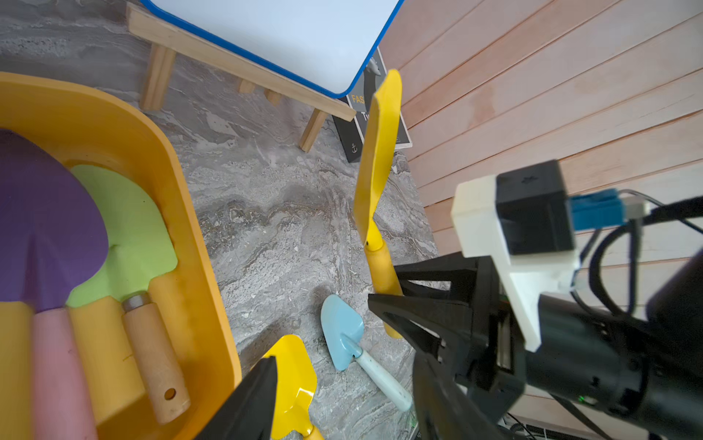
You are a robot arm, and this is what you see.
[INFO] the box at 182,182 approach depth from fingertips: 0.11 meters
[INFO] left or right from the fingertips to the box at 182,182: left
[INFO] end effector lateral offset to the held shovel at 380,153: right: 0.02 meters
[INFO] depth reading for the held shovel at 380,153: 0.14 meters
